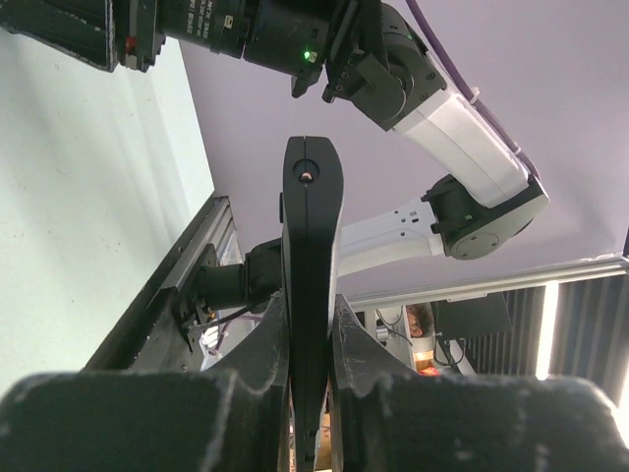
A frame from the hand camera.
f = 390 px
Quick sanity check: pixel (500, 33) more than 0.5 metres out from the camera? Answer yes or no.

Yes

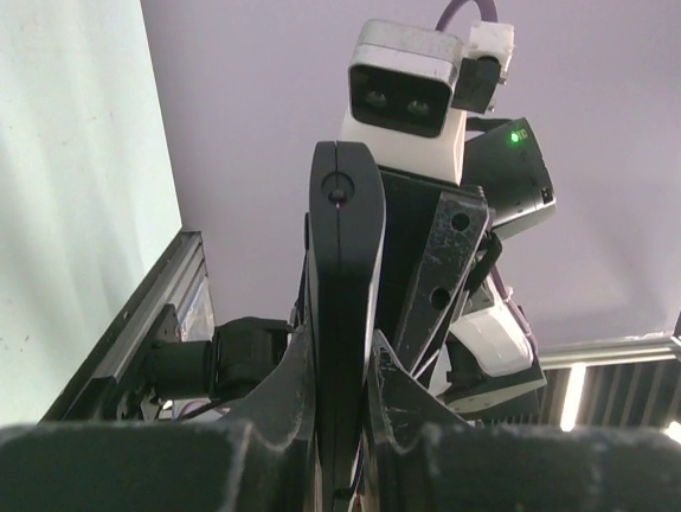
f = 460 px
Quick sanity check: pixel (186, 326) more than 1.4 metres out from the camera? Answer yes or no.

No

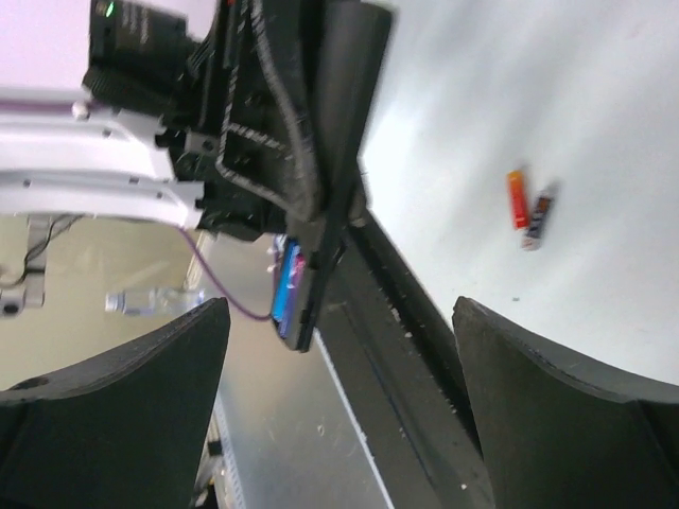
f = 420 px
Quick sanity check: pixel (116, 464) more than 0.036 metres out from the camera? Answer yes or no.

Yes

